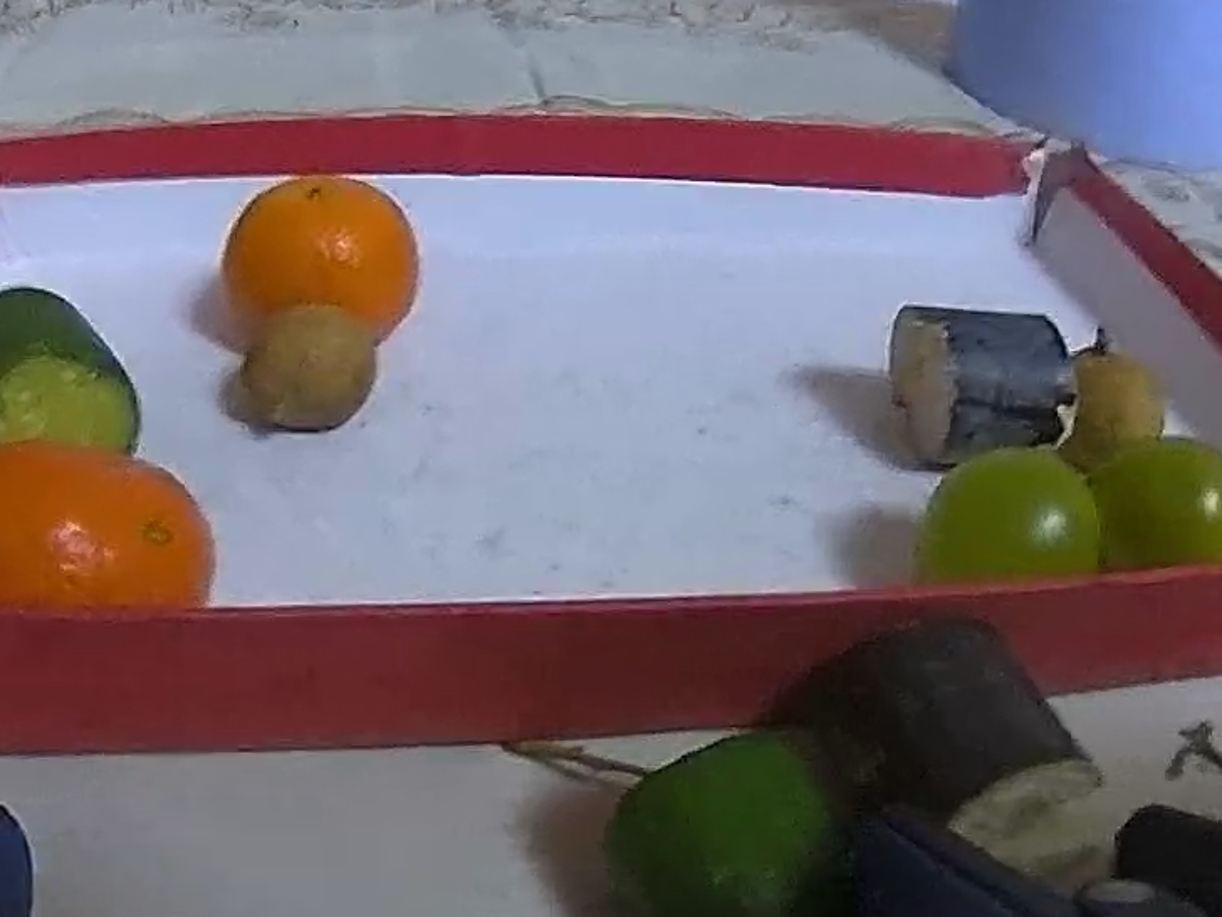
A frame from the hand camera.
The small brown fruit at pixel <308, 370> appears at a camera distance of 25 cm.
A gripper closing on the small brown fruit at pixel <308, 370> needs an opening of about 3 cm.
Of the blue electric kettle at pixel <1128, 5> and the red tray at pixel <373, 657>, the camera is closer to the red tray.
